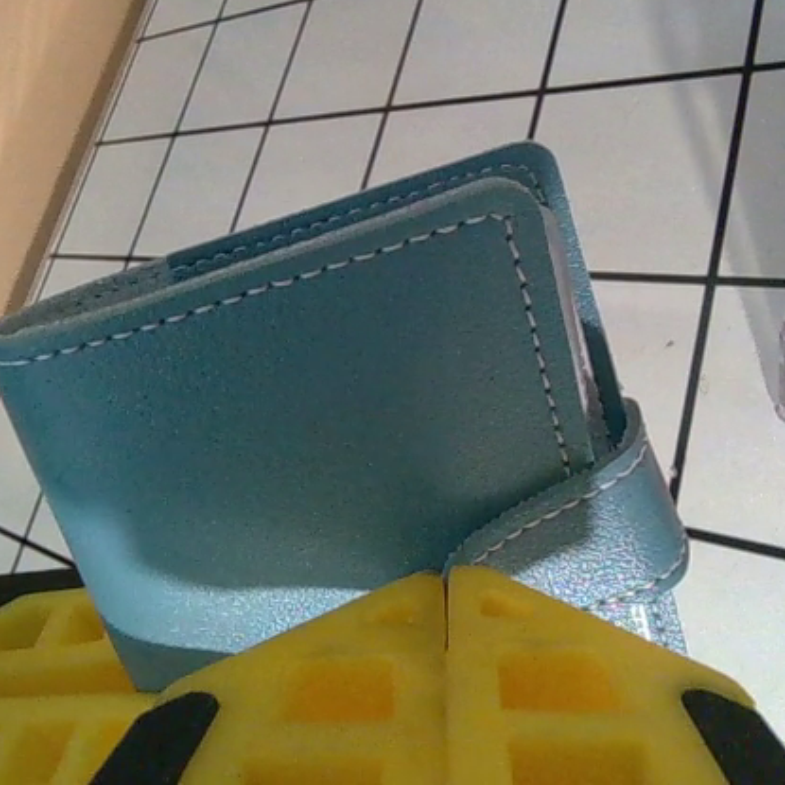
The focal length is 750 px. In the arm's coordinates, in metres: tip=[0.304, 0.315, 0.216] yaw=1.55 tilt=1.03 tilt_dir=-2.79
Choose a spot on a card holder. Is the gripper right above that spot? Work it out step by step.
Card holder: at (294, 428)
Going straight down, the gripper lands at: (755, 666)
Offset right in the image ~ -0.003 m
Offset up in the image ~ 0.018 m
Image right, in the arm's axes = (cos(yaw), sin(yaw)) = (cos(1.55), sin(1.55)) = (0.021, 1.000)
Image up, in the arm's axes = (-sin(yaw), cos(yaw)) = (-1.000, 0.021)
Move = offset right * image right + offset up * image up = -0.003 * (0.021, 1.000) + 0.018 * (-1.000, 0.021) = (-0.018, -0.003) m
New position = tip + move = (0.304, 0.315) + (-0.018, -0.003) = (0.286, 0.312) m
Length of the move = sqrt((-0.018)**2 + (-0.003)**2) = 0.018 m
Lined up (within 0.02 m)? 0.018 < 0.02, so yes
